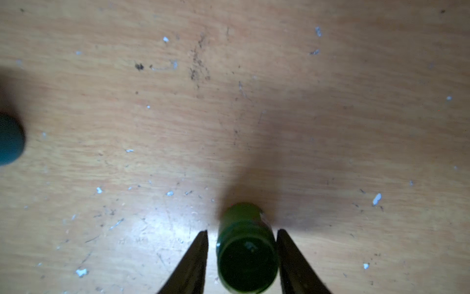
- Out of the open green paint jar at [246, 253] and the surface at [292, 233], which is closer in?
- The open green paint jar at [246, 253].
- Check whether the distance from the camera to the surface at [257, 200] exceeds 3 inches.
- Yes.
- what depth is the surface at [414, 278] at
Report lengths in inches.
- About 4.6 inches.
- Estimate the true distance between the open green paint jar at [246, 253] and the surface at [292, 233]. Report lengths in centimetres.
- About 4.6 centimetres.
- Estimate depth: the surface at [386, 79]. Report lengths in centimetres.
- About 10.4 centimetres.
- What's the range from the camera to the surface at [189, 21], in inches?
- About 3.9 inches.
